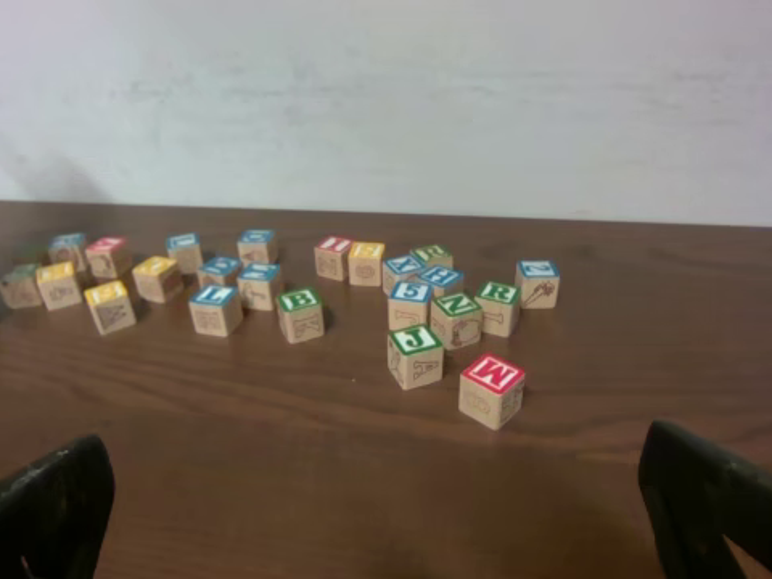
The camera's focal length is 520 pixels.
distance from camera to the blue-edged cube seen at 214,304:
41 centimetres.
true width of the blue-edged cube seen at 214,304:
4 centimetres.
